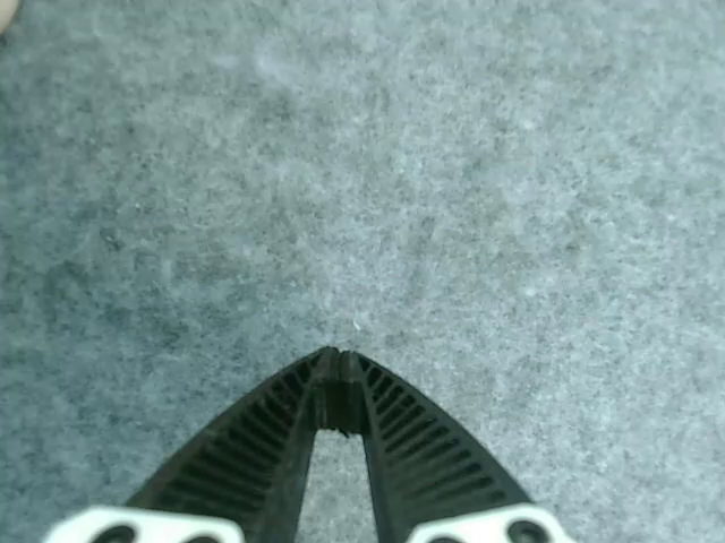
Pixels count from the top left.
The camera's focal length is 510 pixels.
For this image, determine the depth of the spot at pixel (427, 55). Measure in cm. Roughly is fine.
15 cm
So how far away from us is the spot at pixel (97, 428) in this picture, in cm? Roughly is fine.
13 cm
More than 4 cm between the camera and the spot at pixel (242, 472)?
yes
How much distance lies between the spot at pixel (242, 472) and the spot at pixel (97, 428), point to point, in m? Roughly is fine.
0.06 m
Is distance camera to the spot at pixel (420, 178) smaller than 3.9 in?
no
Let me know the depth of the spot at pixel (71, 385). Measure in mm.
127 mm
